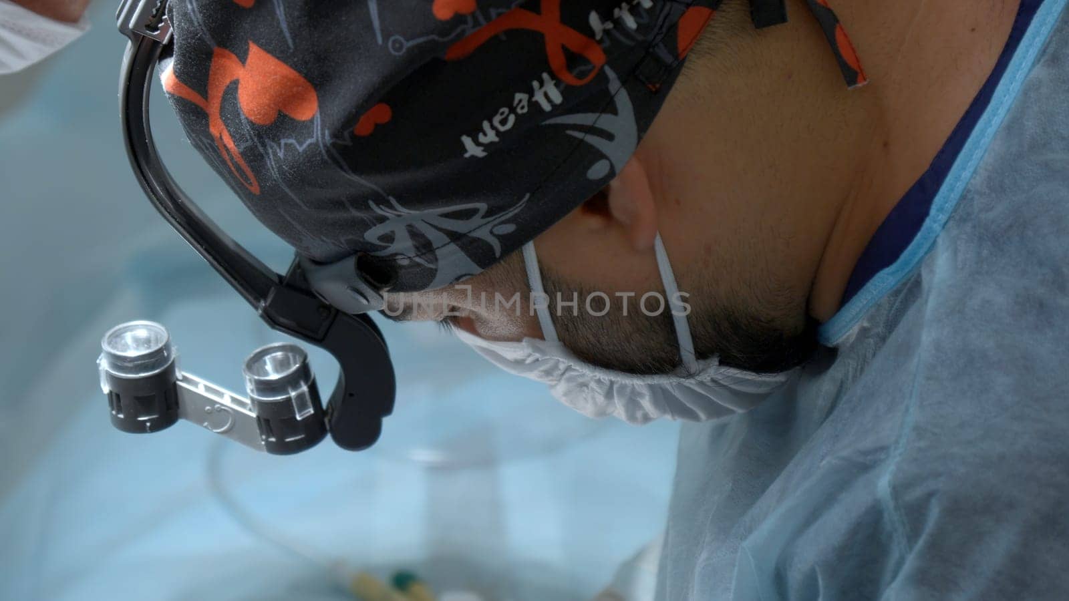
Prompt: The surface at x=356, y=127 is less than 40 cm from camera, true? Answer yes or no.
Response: no

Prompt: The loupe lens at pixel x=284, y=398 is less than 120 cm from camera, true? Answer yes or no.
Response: yes

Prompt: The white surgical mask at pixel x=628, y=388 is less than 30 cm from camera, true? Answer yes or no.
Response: no

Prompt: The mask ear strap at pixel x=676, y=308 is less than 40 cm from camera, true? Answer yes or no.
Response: no

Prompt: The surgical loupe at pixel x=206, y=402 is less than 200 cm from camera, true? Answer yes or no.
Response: yes

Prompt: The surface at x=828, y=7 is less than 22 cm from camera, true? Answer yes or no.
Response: no

